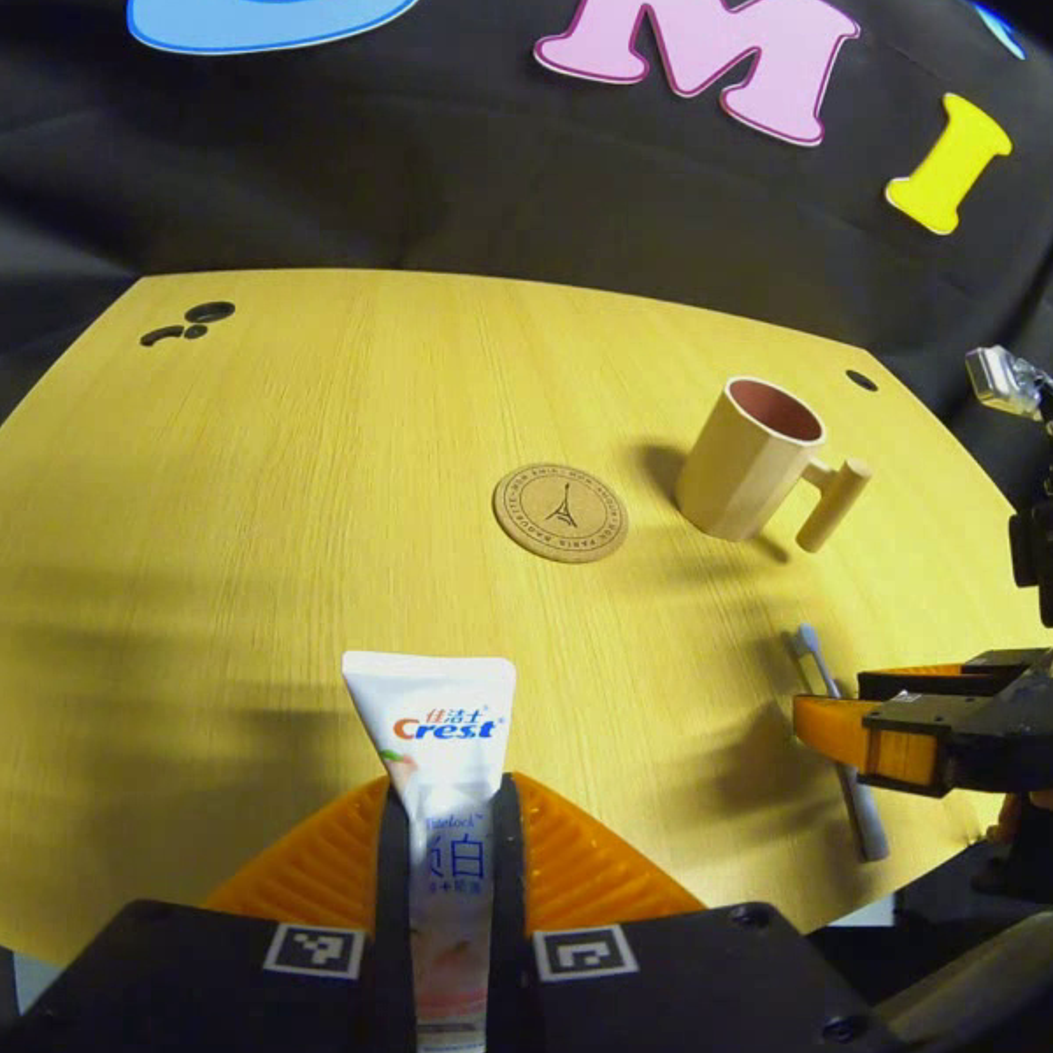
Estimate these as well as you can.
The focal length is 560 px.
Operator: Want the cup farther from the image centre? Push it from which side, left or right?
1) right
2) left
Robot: 2
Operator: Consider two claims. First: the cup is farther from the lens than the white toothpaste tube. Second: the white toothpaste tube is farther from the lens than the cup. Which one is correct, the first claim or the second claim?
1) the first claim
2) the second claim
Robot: 1
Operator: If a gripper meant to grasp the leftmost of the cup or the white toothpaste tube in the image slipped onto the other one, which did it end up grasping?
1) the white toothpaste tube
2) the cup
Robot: 2
